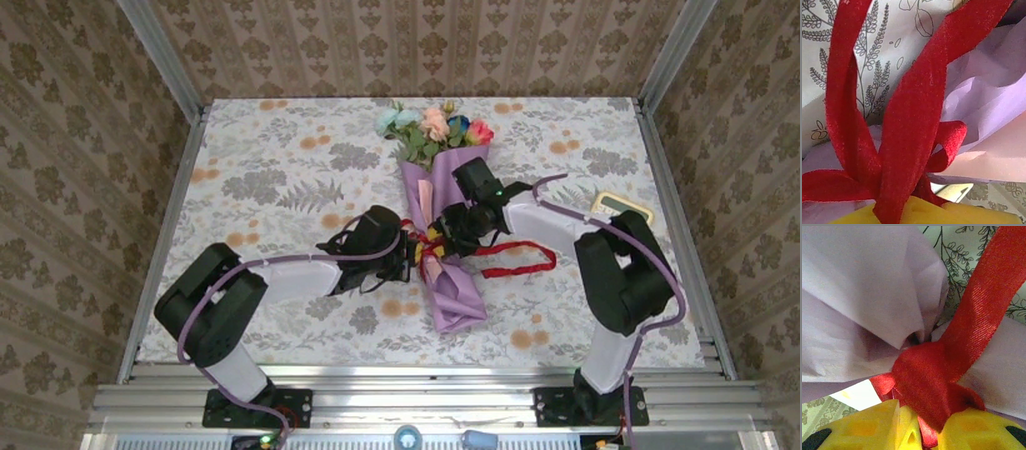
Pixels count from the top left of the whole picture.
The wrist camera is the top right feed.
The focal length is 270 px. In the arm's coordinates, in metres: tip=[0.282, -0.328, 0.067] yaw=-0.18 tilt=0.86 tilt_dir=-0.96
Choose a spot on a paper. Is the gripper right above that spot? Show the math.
Paper: at (1013, 63)
Where the gripper would land: (819, 116)
Offset right in the image ~ 0.070 m
Offset up in the image ~ 0.016 m
Image right, in the arm's axes = (cos(yaw), sin(yaw)) = (cos(-0.18), sin(-0.18)) = (0.984, -0.179)
Image up, in the arm's axes = (-sin(yaw), cos(yaw)) = (0.179, 0.984)
Move = offset right * image right + offset up * image up = 0.070 * (0.984, -0.179) + 0.016 * (0.179, 0.984) = (0.072, 0.003) m
Goal = tip + move = (0.282, -0.328) + (0.072, 0.003) = (0.354, -0.325) m
Length of the move = sqrt(0.072**2 + 0.003**2) = 0.072 m
Lined up (within 0.02 m)? 0.072 >= 0.02, so no
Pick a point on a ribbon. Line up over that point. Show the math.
Ribbon: at (911, 101)
Where the gripper would land: (819, 116)
Offset right in the image ~ 0.017 m
Offset up in the image ~ 0.035 m
Image right, in the arm's axes = (cos(yaw), sin(yaw)) = (cos(-0.18), sin(-0.18)) = (0.984, -0.179)
Image up, in the arm's axes = (-sin(yaw), cos(yaw)) = (0.179, 0.984)
Move = offset right * image right + offset up * image up = 0.017 * (0.984, -0.179) + 0.035 * (0.179, 0.984) = (0.023, 0.031) m
Goal = tip + move = (0.282, -0.328) + (0.023, 0.031) = (0.305, -0.297) m
Length of the move = sqrt(0.023**2 + 0.031**2) = 0.039 m
Lined up already (within 0.02 m)? 0.039 >= 0.02, so no
